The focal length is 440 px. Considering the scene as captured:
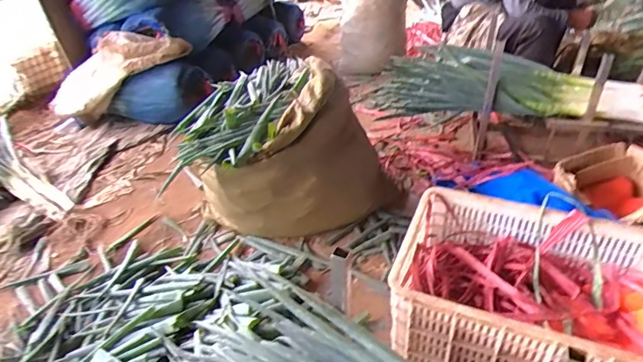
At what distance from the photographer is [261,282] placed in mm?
1125

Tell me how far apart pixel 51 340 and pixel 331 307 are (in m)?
0.80

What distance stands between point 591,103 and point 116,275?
1626mm

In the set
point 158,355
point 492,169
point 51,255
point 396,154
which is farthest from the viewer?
point 396,154

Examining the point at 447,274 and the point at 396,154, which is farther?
the point at 396,154

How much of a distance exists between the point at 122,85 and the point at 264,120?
825mm

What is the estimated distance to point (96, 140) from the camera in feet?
6.00

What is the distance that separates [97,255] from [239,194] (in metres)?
0.51

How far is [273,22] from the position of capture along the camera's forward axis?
2.29m

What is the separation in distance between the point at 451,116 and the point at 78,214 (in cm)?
148.1

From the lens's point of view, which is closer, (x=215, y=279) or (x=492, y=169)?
(x=215, y=279)

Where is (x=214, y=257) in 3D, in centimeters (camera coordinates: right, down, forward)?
(-32.5, 23.3, 133.7)

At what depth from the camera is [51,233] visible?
4.549 feet

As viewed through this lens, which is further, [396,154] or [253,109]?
[396,154]

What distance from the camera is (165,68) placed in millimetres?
1696

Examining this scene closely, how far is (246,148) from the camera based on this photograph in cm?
111.0

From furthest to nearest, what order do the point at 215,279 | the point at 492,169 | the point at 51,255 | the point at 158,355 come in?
the point at 492,169, the point at 51,255, the point at 215,279, the point at 158,355

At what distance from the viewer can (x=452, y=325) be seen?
0.83 m

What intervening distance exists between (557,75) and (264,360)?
1607 millimetres

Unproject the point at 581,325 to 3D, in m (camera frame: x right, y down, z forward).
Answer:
(0.528, 0.294, 0.891)

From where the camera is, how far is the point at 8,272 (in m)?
1.29

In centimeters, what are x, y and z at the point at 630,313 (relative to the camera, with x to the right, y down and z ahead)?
(65.6, 28.0, 93.1)

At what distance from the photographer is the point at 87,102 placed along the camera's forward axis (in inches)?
69.69
